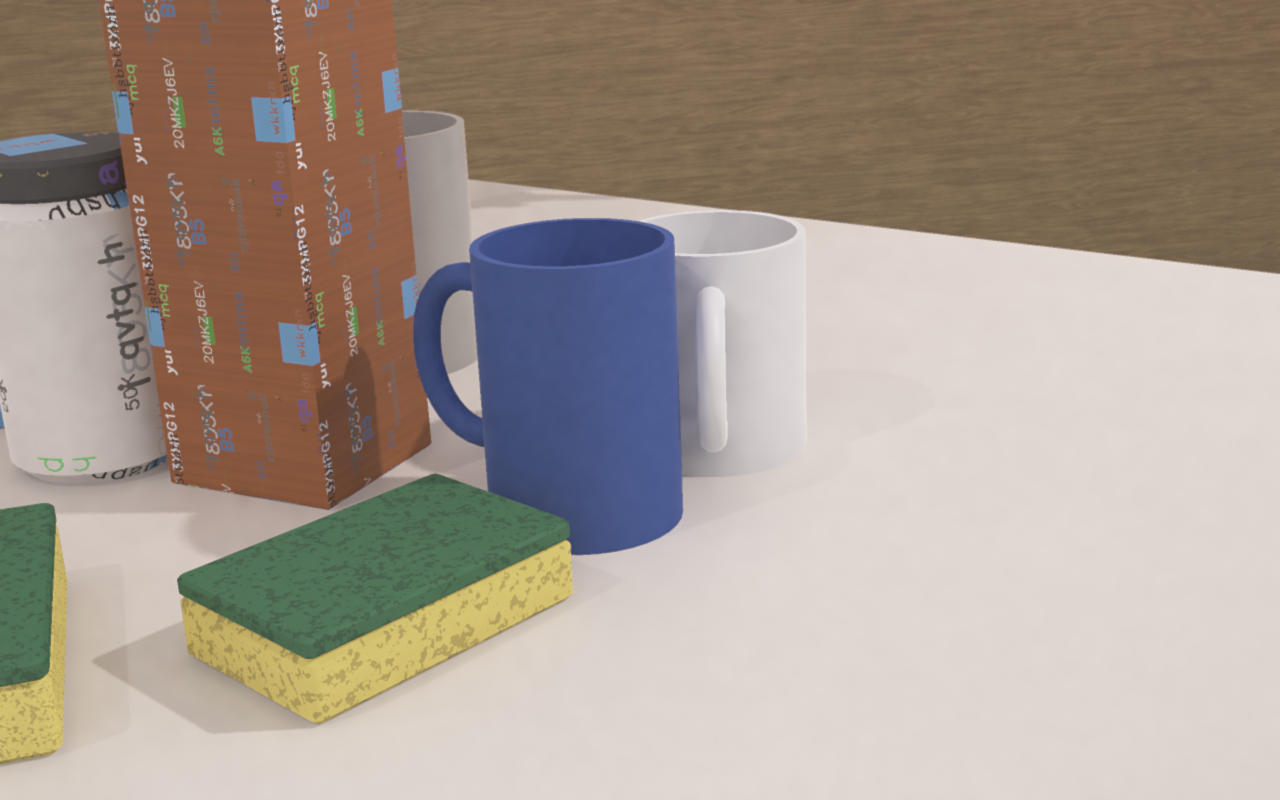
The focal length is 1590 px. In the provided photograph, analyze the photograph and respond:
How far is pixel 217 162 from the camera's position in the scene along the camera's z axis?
0.539m

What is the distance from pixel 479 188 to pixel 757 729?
27.73 inches

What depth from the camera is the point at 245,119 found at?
1.732ft

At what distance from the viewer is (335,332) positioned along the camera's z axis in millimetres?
560

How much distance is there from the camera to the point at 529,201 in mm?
1029

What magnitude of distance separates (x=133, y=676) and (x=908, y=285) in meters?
0.472

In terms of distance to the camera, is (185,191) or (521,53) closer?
(185,191)

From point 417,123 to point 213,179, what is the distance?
0.654 ft

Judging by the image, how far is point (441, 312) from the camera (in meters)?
0.565

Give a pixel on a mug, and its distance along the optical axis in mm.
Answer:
(570, 373), 505 mm

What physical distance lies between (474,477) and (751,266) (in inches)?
5.13

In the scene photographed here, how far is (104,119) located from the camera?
2953 mm

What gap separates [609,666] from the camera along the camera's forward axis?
1.496ft

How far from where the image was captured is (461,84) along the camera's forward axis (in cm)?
309.8

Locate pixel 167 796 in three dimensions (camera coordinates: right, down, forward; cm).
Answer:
(-11.9, 10.0, 40.2)

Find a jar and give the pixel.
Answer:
(73, 314)

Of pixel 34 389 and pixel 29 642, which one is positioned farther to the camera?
pixel 34 389

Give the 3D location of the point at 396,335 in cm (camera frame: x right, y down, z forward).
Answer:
(-9.1, -2.4, 59.5)
